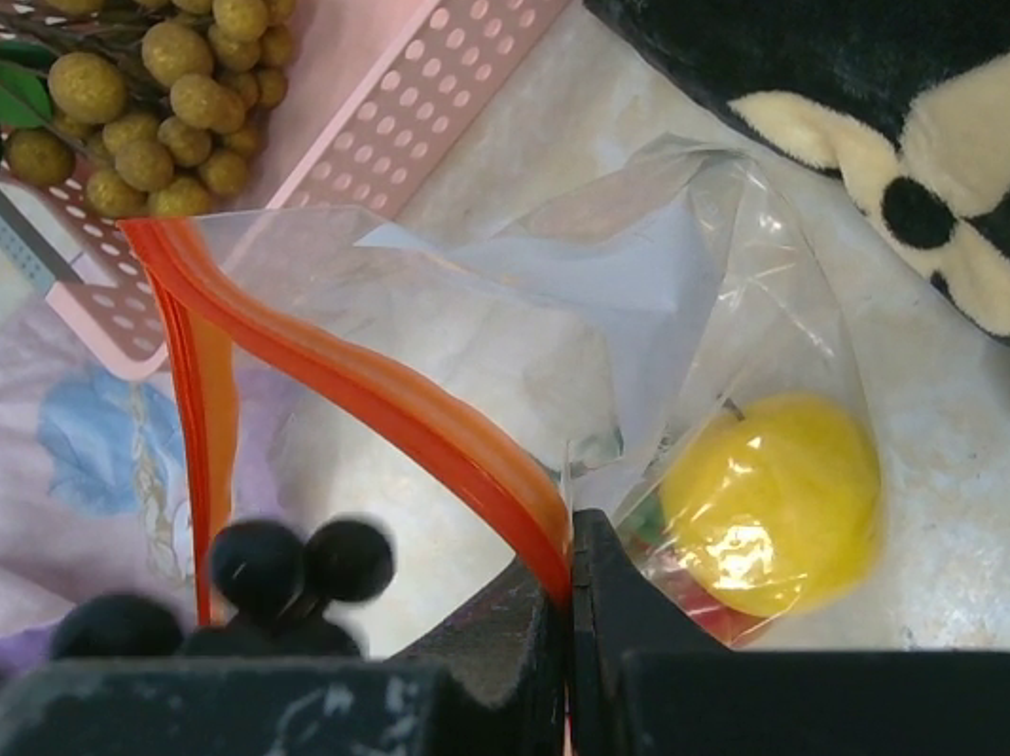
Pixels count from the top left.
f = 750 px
### Let me know whether the round yellow toy fruit exceeds 0.2m in width. Yes or no?
no

### What is the depth value of the round yellow toy fruit?
About 0.256m.

